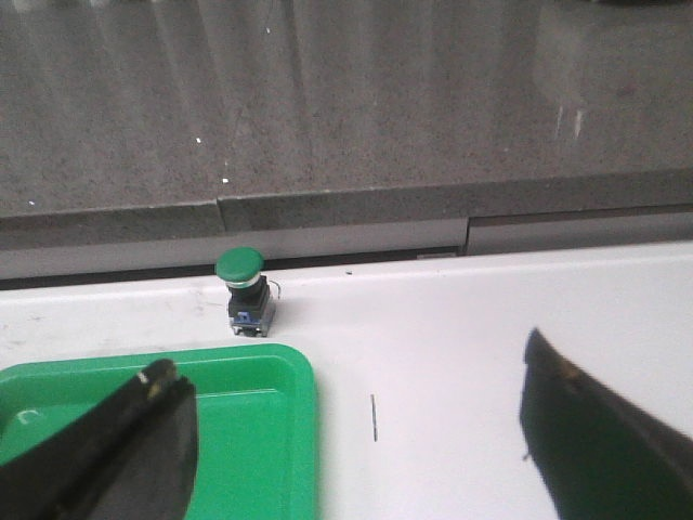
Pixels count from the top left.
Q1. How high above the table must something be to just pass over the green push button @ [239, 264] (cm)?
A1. About 7.3 cm

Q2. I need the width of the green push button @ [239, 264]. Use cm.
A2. About 3.6 cm

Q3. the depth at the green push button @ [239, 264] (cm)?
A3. About 42.3 cm

